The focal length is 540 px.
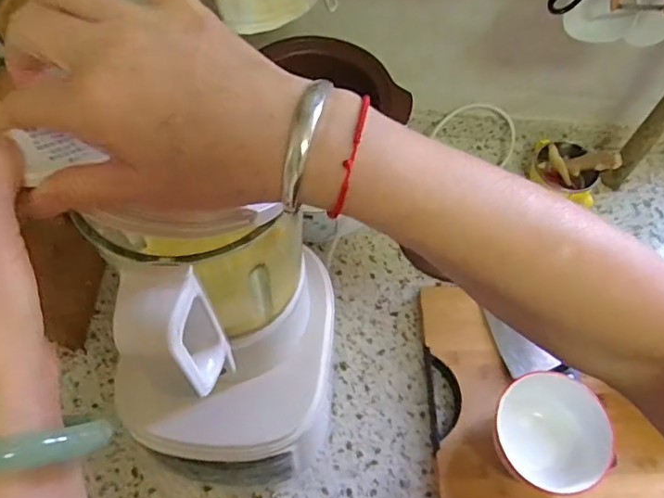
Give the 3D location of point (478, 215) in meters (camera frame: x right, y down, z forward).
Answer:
(0.064, -0.014, 0.229)

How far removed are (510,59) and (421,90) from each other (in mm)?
135

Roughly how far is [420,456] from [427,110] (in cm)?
50.3

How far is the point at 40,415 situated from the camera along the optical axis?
0.715 ft

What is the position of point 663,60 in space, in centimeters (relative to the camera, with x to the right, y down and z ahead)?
(46.4, -26.3, 72.4)

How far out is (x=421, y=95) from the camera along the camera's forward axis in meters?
0.81

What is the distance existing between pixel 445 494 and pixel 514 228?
0.45 metres

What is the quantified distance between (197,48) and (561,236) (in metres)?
0.17

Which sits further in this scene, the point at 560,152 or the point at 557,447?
the point at 560,152

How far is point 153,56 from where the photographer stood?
0.706ft

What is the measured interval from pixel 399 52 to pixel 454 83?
10.4cm

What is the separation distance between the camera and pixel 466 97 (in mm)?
817

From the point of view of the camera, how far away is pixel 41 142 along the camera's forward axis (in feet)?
0.85

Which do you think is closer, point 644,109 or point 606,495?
point 606,495

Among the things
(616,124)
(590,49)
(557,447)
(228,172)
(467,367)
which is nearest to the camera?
(228,172)

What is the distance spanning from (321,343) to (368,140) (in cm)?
33.5

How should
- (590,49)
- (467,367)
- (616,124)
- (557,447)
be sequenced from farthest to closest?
(616,124) → (590,49) → (467,367) → (557,447)

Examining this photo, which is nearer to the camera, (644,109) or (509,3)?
(509,3)

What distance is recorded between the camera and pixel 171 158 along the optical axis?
22.0cm

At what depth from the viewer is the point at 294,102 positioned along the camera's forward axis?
0.22 m

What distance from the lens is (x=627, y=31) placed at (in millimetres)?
558

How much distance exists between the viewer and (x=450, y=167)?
0.23 meters

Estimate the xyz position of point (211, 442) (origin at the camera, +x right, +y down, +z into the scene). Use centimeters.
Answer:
(-10.6, 17.4, 49.4)
